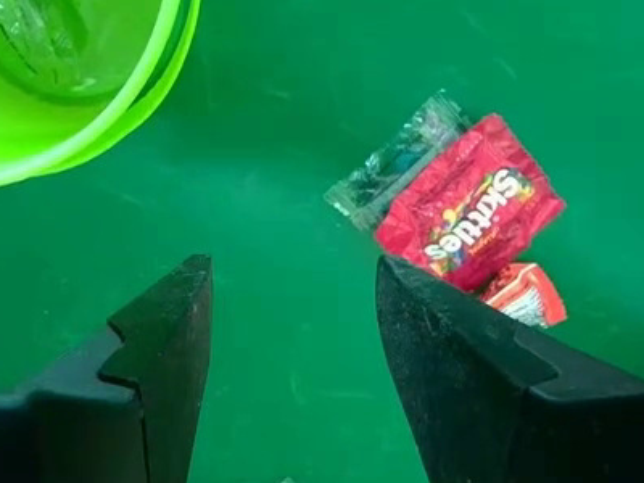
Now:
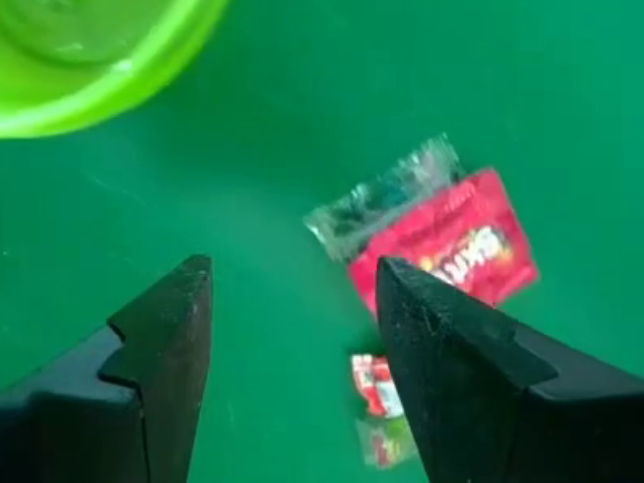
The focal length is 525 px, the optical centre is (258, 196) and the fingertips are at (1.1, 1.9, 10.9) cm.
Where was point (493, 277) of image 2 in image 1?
[519, 216]
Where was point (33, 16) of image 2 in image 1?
[42, 65]
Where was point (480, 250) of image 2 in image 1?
[501, 192]
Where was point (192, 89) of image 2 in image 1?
[192, 91]
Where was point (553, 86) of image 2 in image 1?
[540, 20]
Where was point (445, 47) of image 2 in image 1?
[425, 6]
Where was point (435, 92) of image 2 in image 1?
[425, 51]
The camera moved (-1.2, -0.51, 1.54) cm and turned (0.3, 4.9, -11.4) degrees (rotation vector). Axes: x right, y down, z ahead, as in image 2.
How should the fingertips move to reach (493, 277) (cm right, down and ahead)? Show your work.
Same point in image 1: (519, 216)
Lens distortion: small
Corrected for the turn = (519, 216) rotated by (-0.3, -4.9, 11.4) degrees = (457, 263)
Shift in x = 457 − 493 = -36 px
Pixels from centre = 457 − 258 = 199 px
Depth = (focal length × move right − pixels from centre × move ahead) / shift = (525 × (-1.2) − 199 × 1.54) / (-36) = (-630 − 306.46) / (-36) = -936.46 / (-36) = 26.0 cm
Right of the camera ≈ 11.8 cm
Down from the camera ≈ 4.0 cm
Offset = (right, down, depth) − fingertips = (11.8, 4.0, 26.0) − (1.1, 1.9, 10.9) = (10.7, 2.1, 15.1) cm
Between the fingers? no
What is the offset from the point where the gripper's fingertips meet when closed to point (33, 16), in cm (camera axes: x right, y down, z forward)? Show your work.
Same point in image 1: (42, 65)
Lens distortion: small, but the parallax is too slight for a reliable depth
Estimated depth ≈ 22.4 cm
Right of the camera ≈ -9.7 cm
Down from the camera ≈ -7.8 cm
Offset = (right, down, depth) − fingertips = (-9.7, -7.8, 22.4) − (1.1, 1.9, 10.9) = (-10.8, -9.7, 11.5) cm
Between the fingers? no
